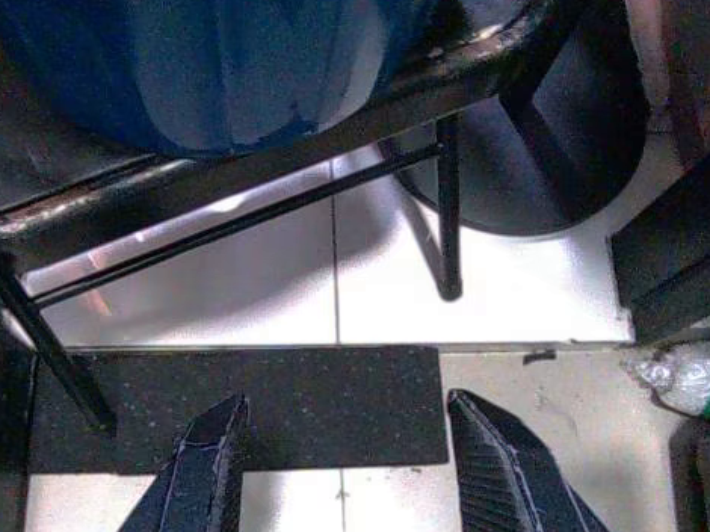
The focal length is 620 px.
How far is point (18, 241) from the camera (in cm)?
29.9
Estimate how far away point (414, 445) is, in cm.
66.0
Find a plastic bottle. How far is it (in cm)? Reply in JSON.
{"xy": [700, 378], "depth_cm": 64.7}
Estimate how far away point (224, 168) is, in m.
0.328
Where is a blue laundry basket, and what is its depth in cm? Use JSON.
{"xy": [180, 67], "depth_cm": 24.9}
